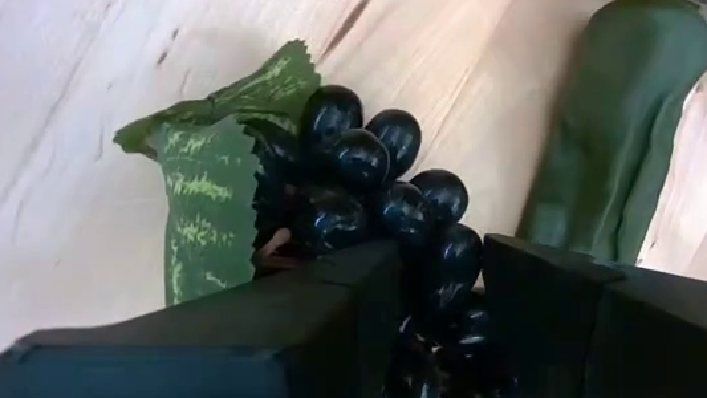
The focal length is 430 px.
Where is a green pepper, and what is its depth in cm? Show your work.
Location: (647, 41)
Edge pixels: (561, 102), (671, 145)
Size in pixels = √((671 − 561)² + (145 − 102)²) = 118 px
True size ≈ 3.9 cm
Distance = focal length × true size ÷ size in pixels = 430 × 3.9 ÷ 118 = 14.2 cm
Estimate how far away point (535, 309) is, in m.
0.080
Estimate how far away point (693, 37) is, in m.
0.139
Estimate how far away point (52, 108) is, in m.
0.103
